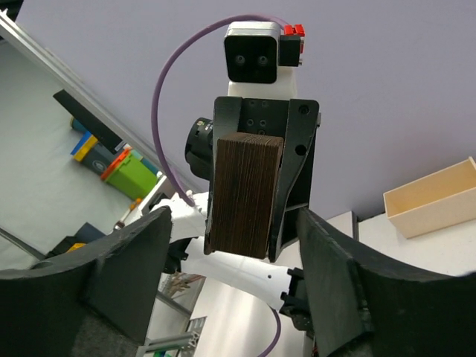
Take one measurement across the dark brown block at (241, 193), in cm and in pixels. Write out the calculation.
Physical size ≈ 2.9 cm
Edge pixels: (213, 189), (273, 198)
Size in the image = √((273 - 213)² + (198 - 189)²) = 61 px
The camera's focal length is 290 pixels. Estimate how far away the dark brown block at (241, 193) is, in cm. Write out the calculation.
Distance from the camera = focal length × physical size / size in the image = 290 × 2.9 / 61 = 13.8 cm
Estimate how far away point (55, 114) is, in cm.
273.5
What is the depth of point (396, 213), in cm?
59.0
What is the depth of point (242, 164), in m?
0.139
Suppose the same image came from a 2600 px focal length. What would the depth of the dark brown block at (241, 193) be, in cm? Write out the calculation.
Distance from the camera = focal length × physical size / size in the image = 2600 × 2.9 / 61 = 123.6 cm
